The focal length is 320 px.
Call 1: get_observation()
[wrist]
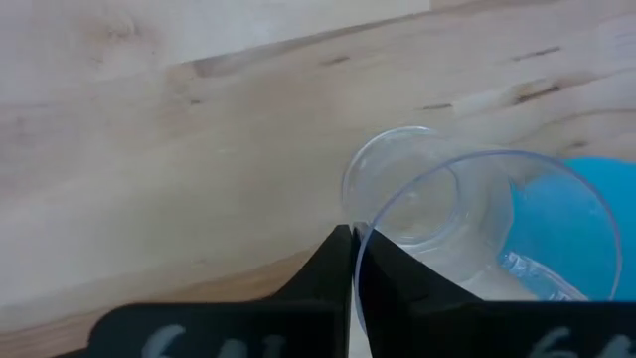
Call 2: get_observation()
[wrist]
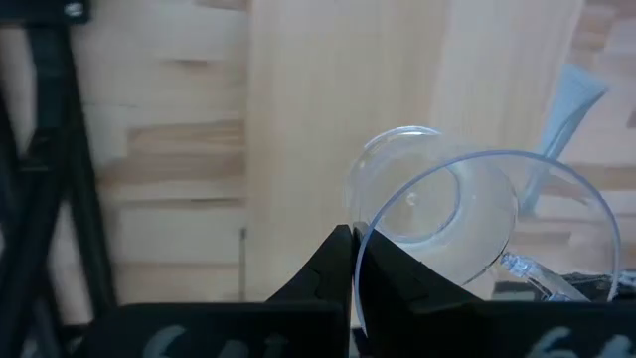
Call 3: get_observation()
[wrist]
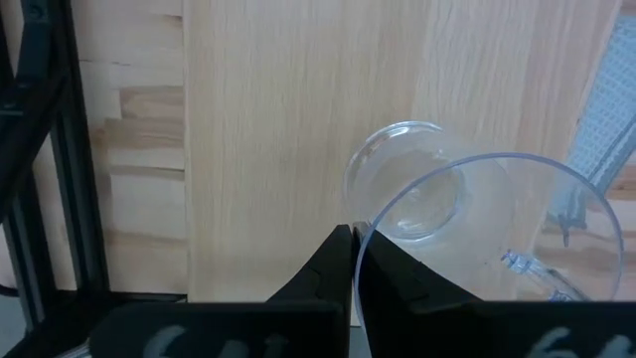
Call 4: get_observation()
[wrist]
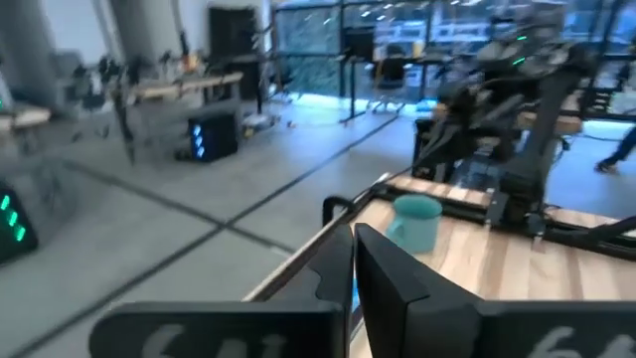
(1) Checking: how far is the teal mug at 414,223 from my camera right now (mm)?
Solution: 666 millimetres.
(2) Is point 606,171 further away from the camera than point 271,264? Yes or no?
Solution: Yes.
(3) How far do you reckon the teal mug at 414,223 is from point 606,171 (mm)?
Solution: 3398 millimetres.
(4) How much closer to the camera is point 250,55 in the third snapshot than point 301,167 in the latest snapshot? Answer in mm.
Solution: 3234 millimetres.
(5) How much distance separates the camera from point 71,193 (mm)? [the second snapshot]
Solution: 284 millimetres.
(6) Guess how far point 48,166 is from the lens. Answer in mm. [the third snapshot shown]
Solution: 292 millimetres.
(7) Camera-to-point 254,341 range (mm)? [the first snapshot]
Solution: 36 millimetres.
